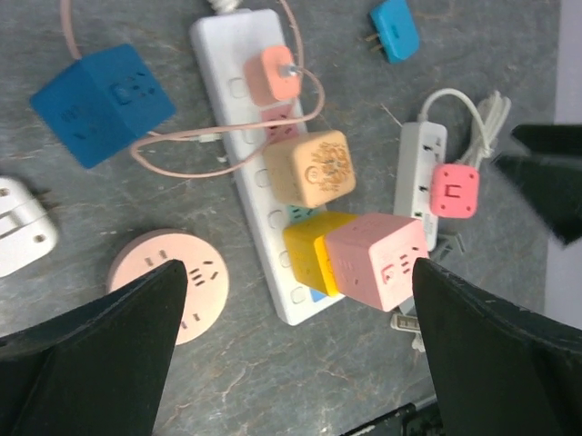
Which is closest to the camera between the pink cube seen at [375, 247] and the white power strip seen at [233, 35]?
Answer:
The pink cube is closer.
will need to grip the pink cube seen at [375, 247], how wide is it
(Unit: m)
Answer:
About 0.078 m.
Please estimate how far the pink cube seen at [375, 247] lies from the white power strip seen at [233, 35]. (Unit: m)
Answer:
approx 0.217 m
